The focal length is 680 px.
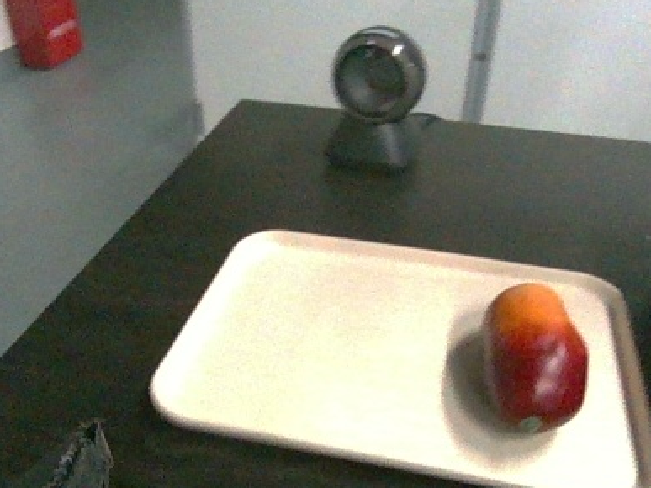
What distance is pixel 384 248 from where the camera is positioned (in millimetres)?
559

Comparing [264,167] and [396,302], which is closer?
[396,302]

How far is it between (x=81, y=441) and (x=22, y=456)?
0.339 metres

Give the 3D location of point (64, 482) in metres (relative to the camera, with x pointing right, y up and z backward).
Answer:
(-0.033, -0.030, -0.083)

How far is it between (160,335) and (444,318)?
20.5 cm

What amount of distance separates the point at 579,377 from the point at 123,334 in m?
0.304

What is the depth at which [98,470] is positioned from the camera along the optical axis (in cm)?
9.6

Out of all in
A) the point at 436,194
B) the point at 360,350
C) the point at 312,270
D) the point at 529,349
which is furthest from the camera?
the point at 436,194

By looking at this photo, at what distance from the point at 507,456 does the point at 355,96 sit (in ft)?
1.351

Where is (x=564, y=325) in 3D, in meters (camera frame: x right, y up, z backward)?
(0.143, -0.049, -0.401)

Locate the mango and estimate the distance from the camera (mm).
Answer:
(534,355), 381 mm

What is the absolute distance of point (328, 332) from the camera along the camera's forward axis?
47.9 cm

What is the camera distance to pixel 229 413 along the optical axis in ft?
1.345

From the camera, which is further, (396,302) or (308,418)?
(396,302)

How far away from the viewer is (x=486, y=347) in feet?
1.347

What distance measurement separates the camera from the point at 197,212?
625 millimetres

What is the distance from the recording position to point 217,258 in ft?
1.847

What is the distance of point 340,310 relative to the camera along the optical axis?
0.501 meters
